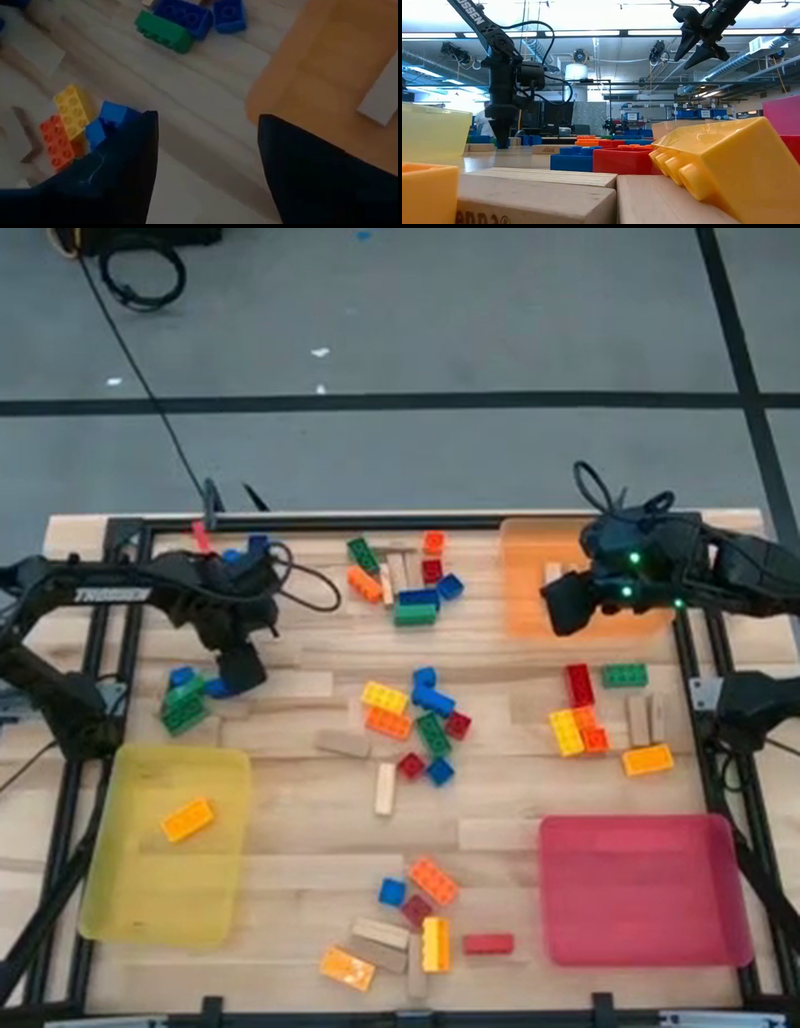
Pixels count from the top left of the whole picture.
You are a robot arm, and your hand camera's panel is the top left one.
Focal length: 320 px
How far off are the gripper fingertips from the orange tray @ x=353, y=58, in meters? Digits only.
0.244

